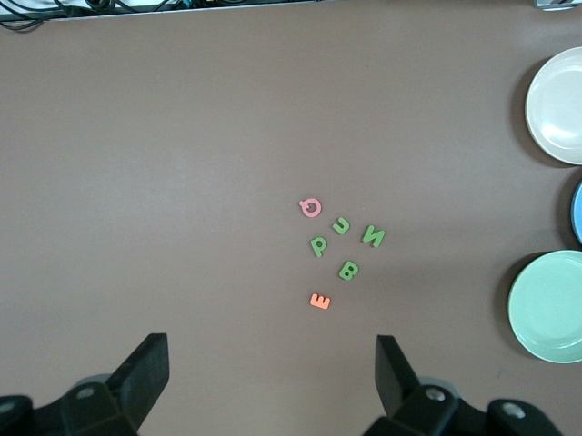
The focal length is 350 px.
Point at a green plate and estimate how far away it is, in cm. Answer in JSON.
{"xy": [546, 291], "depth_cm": 62.8}
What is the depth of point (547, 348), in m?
0.625
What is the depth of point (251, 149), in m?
0.621
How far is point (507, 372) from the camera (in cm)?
63.7
